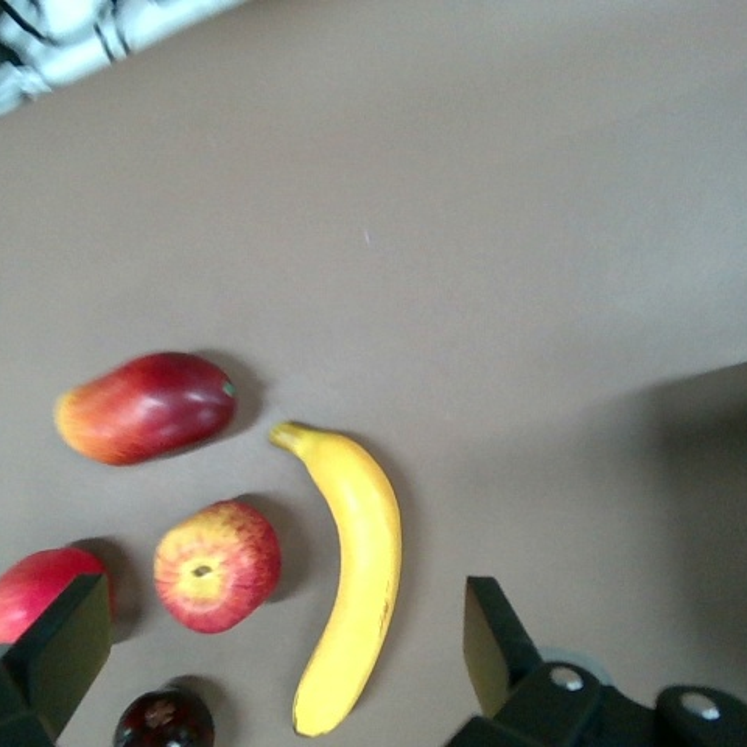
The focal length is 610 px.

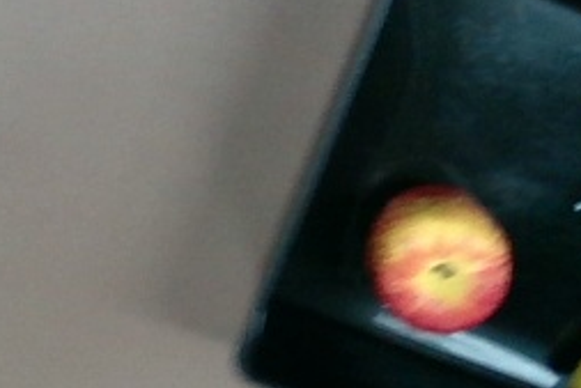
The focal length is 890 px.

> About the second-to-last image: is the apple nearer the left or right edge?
Left.
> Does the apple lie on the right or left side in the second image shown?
Right.
